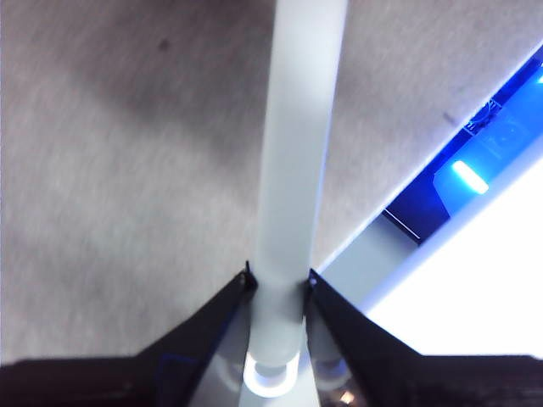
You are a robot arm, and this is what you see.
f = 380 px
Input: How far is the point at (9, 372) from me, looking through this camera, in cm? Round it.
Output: About 5 centimeters from the camera.
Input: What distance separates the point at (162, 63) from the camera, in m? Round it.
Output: About 0.21 meters.
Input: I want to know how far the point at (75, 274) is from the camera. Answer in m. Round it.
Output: It's roughly 0.27 meters from the lens.
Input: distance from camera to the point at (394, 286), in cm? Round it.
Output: 24 centimeters, roughly.
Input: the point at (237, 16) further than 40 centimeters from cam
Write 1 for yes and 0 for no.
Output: 0
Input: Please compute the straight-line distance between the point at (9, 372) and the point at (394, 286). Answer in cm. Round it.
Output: Roughly 22 centimeters in a straight line.
